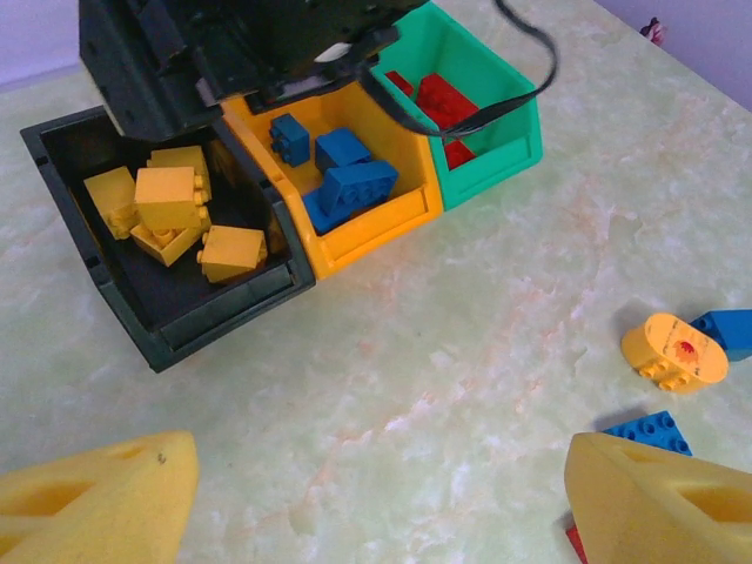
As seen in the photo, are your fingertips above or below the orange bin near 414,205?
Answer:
below
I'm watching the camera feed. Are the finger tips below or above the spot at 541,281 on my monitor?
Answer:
below
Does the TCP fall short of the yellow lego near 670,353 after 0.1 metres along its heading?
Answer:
yep
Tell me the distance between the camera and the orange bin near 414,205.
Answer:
0.360 metres
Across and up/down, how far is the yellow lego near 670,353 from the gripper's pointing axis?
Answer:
right 0.208 metres, then down 0.134 metres
